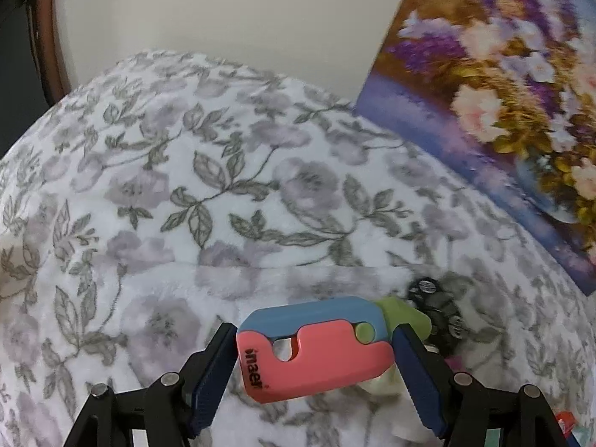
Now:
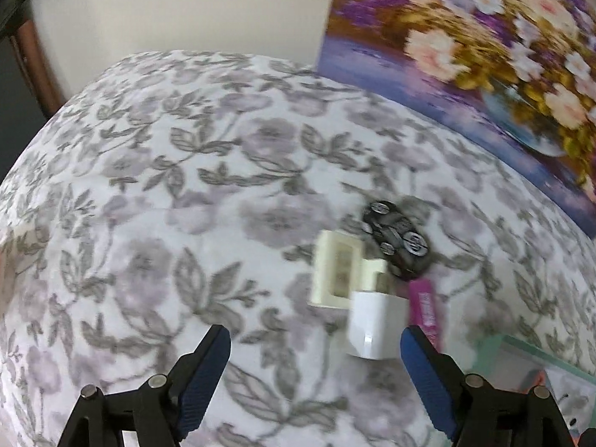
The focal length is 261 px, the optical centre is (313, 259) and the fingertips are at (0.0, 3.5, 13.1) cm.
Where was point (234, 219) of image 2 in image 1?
[279, 289]
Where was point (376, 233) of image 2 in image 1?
[422, 313]
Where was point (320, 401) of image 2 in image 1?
out of view
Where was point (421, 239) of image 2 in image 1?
[462, 322]
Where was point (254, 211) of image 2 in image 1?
[302, 282]
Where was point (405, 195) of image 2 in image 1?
[446, 271]
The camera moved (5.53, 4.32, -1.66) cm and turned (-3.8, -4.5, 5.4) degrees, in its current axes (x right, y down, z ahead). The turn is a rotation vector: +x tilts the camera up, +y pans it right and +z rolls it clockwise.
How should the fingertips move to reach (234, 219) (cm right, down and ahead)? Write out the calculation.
Match in image 1: (279, 289)
Lens distortion: small
Without the rotation = (279, 289) rotated by (3.8, 4.5, -5.4) degrees = (302, 274)
Parallax in x = 302 - 234 = 68 px
Pixels from centre = 302 - 313 = -11 px
Depth = (focal length · move right - pixels from centre · move ahead) / parallax = (261 · 5.53 - (-11) · (-1.66)) / 68 = (1443.33 - 18.26) / 68 = 1425.07 / 68 = 21.0 cm
Right of the camera ≈ -6.6 cm
Down from the camera ≈ -3.3 cm
Offset = (right, down, depth) - fingertips = (-6.6, -3.3, 21.0) - (0.0, 3.5, 13.1) = (-6.6, -6.8, 7.9) cm
Is that point where the fingertips would close? no
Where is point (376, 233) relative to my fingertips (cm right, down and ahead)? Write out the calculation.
Match in image 1: (422, 313)
Lens distortion: too large to triangulate
Estimated depth ≈ 20.9 cm
Right of the camera ≈ 5.2 cm
Down from the camera ≈ -2.1 cm
Offset = (right, down, depth) - fingertips = (5.2, -2.1, 20.9) - (0.0, 3.5, 13.1) = (5.2, -5.6, 7.8) cm
Is that point where the fingertips would close? no
